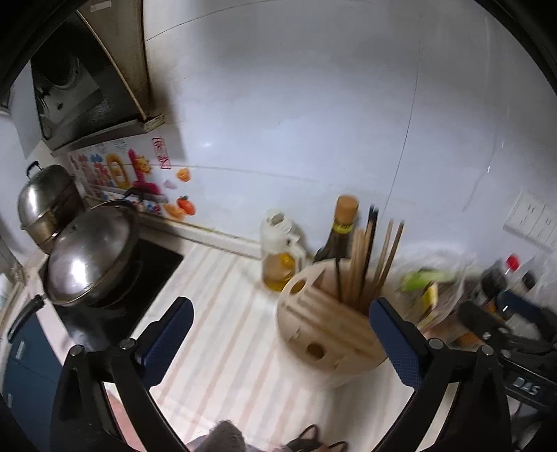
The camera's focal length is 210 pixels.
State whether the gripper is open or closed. The gripper is open.
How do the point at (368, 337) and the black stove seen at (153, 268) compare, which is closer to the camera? point at (368, 337)
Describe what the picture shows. A kitchen counter with metal pots on a black stove at the left, a cream utensil holder in the middle and bottles nearby, with black gripper parts in the foreground.
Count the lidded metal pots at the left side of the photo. Two pots
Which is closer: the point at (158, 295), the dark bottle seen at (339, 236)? dark bottle seen at (339, 236)
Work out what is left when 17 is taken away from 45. 28
